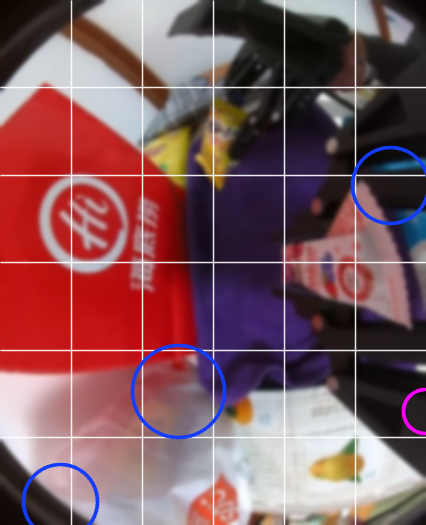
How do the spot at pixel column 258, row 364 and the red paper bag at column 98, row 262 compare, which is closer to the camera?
The red paper bag at column 98, row 262
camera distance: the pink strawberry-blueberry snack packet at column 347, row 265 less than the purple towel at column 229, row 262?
Yes
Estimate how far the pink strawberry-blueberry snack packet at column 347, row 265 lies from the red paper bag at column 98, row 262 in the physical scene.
~6 inches
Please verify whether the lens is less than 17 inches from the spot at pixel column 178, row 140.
Yes
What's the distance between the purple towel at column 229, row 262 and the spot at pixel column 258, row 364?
~5 inches
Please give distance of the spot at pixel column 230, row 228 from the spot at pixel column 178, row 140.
~9 inches
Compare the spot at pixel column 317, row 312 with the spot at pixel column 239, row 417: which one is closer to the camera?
The spot at pixel column 317, row 312
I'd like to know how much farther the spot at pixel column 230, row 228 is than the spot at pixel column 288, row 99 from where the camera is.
~5 inches
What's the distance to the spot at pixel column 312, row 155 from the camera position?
~8 inches
